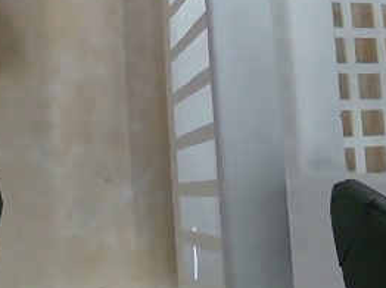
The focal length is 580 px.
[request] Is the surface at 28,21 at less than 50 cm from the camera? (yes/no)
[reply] Yes
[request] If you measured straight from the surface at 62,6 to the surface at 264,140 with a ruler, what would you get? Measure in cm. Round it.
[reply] 16 cm
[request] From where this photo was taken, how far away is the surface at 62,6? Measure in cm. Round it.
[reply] 27 cm
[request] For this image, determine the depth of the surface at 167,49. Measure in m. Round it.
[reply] 0.28 m
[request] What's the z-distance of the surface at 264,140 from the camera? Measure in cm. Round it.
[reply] 14 cm
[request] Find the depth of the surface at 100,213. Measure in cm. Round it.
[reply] 27 cm
